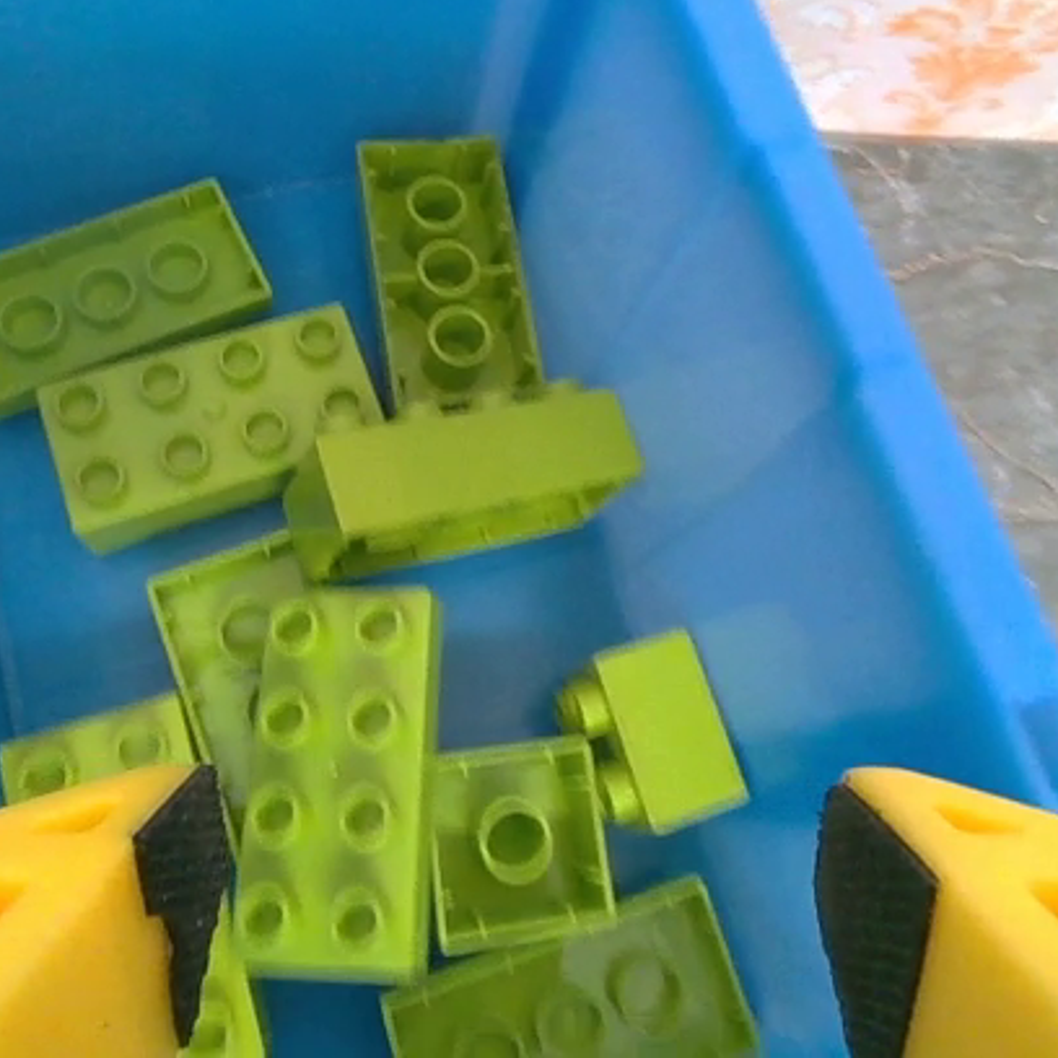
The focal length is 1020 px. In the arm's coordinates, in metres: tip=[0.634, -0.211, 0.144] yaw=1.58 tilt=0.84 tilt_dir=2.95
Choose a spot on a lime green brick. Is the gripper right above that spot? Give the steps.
Lime green brick: at (333, 844)
Going straight down, the gripper lands at: (423, 824)
Offset right in the picture: about -0.015 m
Offset up in the picture: about -0.003 m
Picture right, in the arm's axes = (cos(yaw), sin(yaw)) = (cos(1.58), sin(1.58)) = (-0.009, 1.000)
Picture up, in the arm's axes = (-sin(yaw), cos(yaw)) = (-1.000, -0.009)
Move = offset right * picture right + offset up * picture up = -0.015 * (-0.009, 1.000) + (-0.003) * (-1.000, -0.009) = (0.003, -0.015) m
New position = tip + move = (0.634, -0.211) + (0.003, -0.015) = (0.637, -0.226) m
Length of the move = sqrt(0.003^2 + (-0.015)^2) = 0.015 m
Lined up (within 0.02 m)? 0.015 < 0.02, so yes
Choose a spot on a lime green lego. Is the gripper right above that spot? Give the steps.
Lime green lego: at (125, 281)
Going straight down, the gripper lands at: (423, 824)
Offset right in the picture: about -0.064 m
Offset up in the picture: about 0.110 m
Picture right, in the arm's axes = (cos(yaw), sin(yaw)) = (cos(1.58), sin(1.58)) = (-0.009, 1.000)
Picture up, in the arm's axes = (-sin(yaw), cos(yaw)) = (-1.000, -0.009)
Move = offset right * picture right + offset up * picture up = -0.064 * (-0.009, 1.000) + 0.110 * (-1.000, -0.009) = (-0.109, -0.065) m
New position = tip + move = (0.634, -0.211) + (-0.109, -0.065) = (0.525, -0.276) m
Length of the move = sqrt((-0.109)^2 + (-0.065)^2) = 0.127 m
Lined up (within 0.02 m)? 0.127 >= 0.02, so no
